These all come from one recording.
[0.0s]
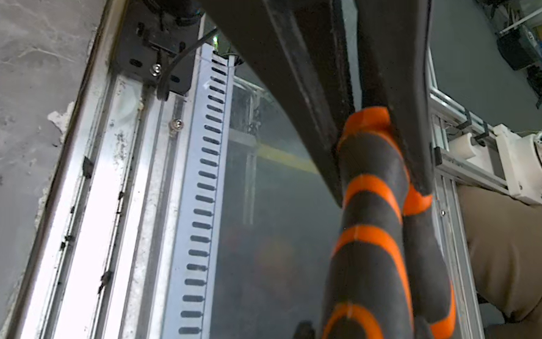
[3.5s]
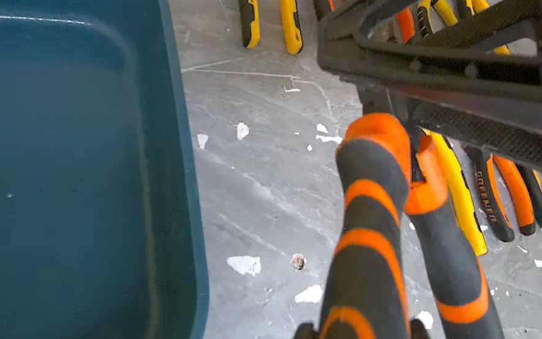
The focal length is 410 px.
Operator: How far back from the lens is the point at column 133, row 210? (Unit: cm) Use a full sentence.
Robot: From where the picture was taken, the point at column 133, row 210 is about 27.3 cm away.
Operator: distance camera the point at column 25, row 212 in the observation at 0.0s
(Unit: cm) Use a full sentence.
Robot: The scene depth at the point at column 25, row 212 in the observation at 0.0s is 32.4 cm.
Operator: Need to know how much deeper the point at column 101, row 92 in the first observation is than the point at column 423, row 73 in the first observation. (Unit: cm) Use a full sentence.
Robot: Along the viewing axis, the point at column 101, row 92 in the first observation lies beyond the point at column 423, row 73 in the first observation by 28.6 cm.
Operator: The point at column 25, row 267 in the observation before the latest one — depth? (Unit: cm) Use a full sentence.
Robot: The point at column 25, row 267 in the observation before the latest one has a depth from the camera of 31.6 cm.
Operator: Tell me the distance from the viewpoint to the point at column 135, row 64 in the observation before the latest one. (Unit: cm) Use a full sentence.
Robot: The distance between the lens and the point at column 135, row 64 in the observation before the latest one is 39.5 cm.
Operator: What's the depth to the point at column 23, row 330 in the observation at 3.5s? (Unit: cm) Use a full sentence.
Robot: The point at column 23, row 330 in the observation at 3.5s sits 24.1 cm from the camera.
